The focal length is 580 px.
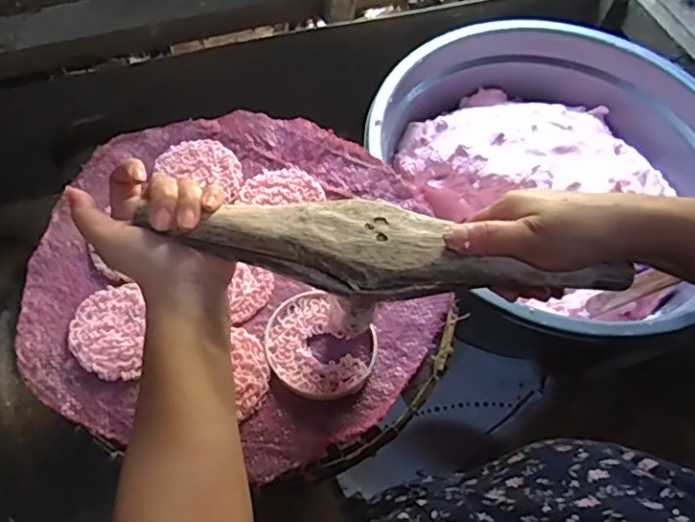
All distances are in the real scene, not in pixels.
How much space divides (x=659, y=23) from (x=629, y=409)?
474 mm

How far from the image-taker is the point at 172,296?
1.186 ft

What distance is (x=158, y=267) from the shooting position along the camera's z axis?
0.36 metres

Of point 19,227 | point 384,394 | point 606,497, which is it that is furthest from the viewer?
point 19,227

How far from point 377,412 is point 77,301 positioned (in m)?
0.26

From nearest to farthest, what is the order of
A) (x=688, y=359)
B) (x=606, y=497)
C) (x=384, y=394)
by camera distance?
(x=606, y=497)
(x=384, y=394)
(x=688, y=359)

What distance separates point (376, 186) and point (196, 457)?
0.30m

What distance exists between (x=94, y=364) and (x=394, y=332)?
0.24 m

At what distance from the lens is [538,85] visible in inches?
30.50

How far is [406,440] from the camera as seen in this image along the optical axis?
2.092 feet

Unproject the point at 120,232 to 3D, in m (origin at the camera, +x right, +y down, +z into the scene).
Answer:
(-0.146, -0.018, 0.362)

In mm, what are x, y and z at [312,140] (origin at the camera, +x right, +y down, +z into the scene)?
(-33, -114, 550)

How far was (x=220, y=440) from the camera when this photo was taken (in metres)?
0.35

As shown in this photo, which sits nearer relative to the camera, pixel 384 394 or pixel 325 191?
pixel 384 394

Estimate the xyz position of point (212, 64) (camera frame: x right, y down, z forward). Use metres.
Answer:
(-0.188, -0.272, 0.791)

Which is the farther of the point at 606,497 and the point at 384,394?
the point at 384,394

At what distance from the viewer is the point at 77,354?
43.2 centimetres

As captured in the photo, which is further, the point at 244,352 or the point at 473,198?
the point at 473,198

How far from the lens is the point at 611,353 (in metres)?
0.68

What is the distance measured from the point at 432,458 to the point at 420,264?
1.128 feet

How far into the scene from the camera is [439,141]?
0.72 metres

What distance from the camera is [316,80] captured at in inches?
31.87

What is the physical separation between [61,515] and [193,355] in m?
0.37
